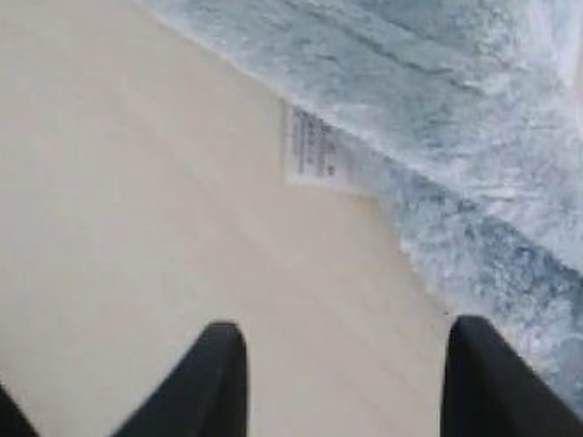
Tell me how far it is between the towel at pixel (491, 119) and pixel (428, 6). In cm, please. Use a full sentence. The vector from the towel at pixel (491, 119) to pixel (428, 6) has a length of 2.9 cm.
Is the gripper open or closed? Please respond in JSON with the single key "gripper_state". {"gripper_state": "open"}
Report the depth value at the towel at pixel (491, 119). In cm, please. Use a full sentence. Measured from the camera, the towel at pixel (491, 119) is 18.6 cm away.
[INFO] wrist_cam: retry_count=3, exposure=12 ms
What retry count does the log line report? The log line reports a retry count of 3.
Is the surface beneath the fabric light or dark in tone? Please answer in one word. Light
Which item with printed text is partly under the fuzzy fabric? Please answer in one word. Tag
